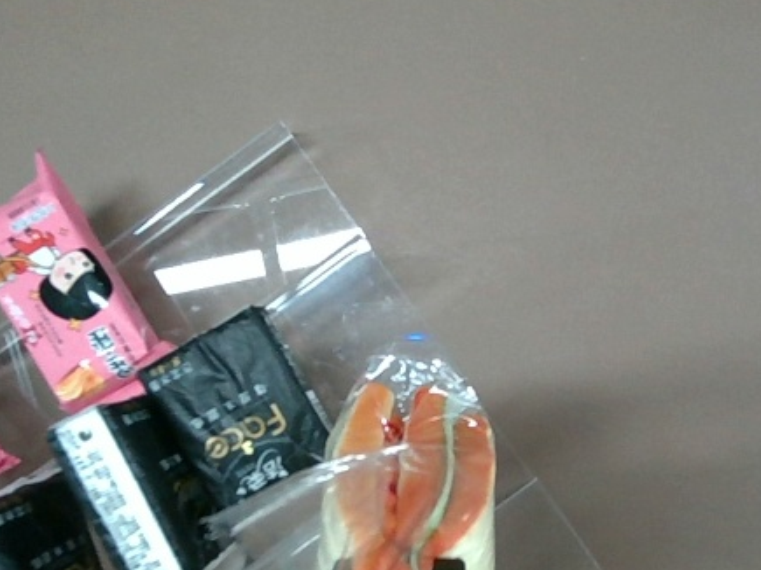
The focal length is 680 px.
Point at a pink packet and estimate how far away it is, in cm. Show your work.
Location: (37, 252)
Endpoints: (13, 322), (110, 260)
Apparent size = √((110 − 13)² + (322 − 260)²) = 115 px
True size ≈ 5.0 cm
Depth = focal length × true size / apparent size = 680 × 5.0 / 115 = 29.6 cm
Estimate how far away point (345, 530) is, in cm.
14.5
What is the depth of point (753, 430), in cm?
37.6
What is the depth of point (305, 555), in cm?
27.8
